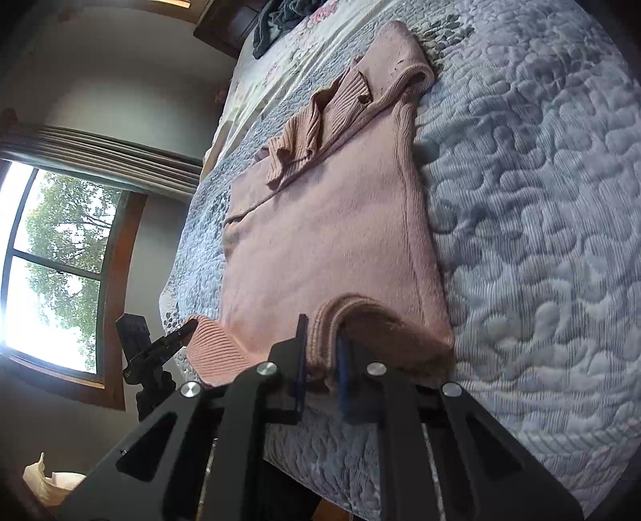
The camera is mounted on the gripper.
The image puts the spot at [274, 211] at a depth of 39.7 cm.
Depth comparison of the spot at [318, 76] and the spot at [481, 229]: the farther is the spot at [318, 76].
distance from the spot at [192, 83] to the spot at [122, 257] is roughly 157.7 cm
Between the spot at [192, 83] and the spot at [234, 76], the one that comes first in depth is the spot at [234, 76].
